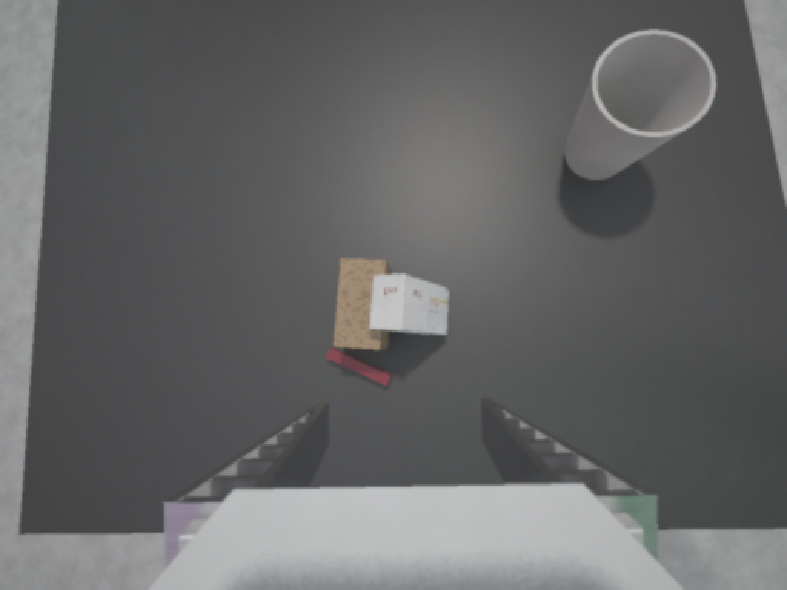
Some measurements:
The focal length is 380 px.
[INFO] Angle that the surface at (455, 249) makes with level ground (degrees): 0°
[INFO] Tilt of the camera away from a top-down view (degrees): 10°
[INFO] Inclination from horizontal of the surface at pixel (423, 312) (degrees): 61°
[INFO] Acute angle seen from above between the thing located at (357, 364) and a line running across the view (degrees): 24°
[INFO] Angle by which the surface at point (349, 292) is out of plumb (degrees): 90°
